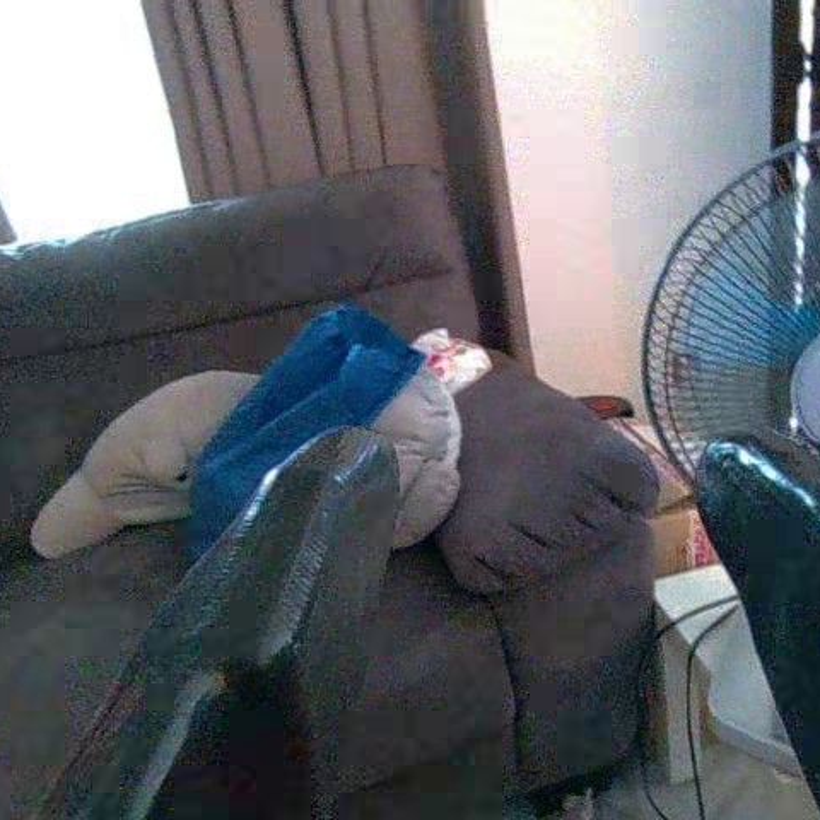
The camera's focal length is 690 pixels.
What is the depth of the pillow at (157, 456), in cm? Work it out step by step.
Physical size: about 32.6 cm
Edge pixels: (88, 546), (225, 371)
Size in pixels = sqrt((225 - 88)^2 + (546 - 371)^2) = 222 px
Distance = focal length * physical size / size in pixels = 690 * 32.6 / 222 = 101.3 cm
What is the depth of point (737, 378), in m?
0.583
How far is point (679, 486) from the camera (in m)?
1.014
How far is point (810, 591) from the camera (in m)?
0.071
